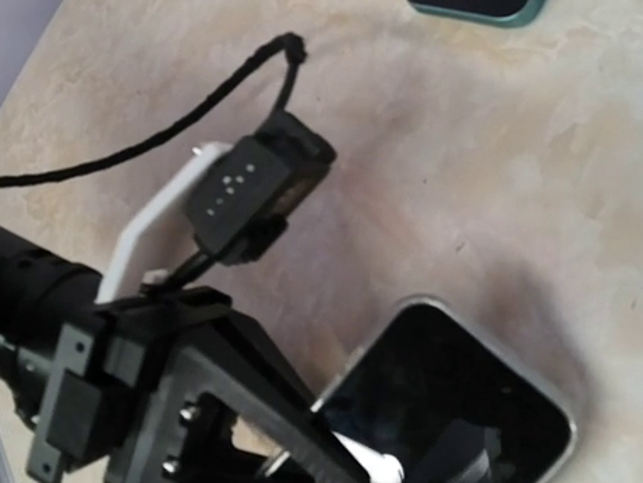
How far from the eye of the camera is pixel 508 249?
0.263 m

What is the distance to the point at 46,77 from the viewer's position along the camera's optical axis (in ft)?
2.058

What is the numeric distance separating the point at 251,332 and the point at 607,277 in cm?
12.9

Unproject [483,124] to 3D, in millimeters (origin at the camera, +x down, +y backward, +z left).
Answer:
(-48, -288, -67)

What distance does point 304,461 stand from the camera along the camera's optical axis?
23.1 cm

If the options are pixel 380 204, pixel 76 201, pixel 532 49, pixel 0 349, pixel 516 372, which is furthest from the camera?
pixel 76 201

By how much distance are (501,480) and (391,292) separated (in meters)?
0.097

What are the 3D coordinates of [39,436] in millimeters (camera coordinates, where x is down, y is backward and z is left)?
(64, -218, 92)

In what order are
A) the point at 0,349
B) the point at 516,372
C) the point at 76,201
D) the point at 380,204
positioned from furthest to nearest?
the point at 76,201, the point at 380,204, the point at 0,349, the point at 516,372

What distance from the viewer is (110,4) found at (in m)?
0.583

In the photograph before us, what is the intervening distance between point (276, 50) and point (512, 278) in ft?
0.685

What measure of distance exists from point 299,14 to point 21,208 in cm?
31.3

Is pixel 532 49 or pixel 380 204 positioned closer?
pixel 532 49

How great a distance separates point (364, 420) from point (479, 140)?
12.5 centimetres

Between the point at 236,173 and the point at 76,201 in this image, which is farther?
the point at 76,201

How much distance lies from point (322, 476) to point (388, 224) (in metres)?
0.117

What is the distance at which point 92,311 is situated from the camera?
221 millimetres

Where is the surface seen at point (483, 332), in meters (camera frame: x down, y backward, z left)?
(0.029, -0.223, -0.051)

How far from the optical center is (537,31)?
28.5cm

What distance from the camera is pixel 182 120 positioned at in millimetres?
441

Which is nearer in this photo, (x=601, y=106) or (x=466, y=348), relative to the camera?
(x=466, y=348)

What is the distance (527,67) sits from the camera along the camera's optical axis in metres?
0.282

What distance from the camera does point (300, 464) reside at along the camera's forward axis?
0.758ft
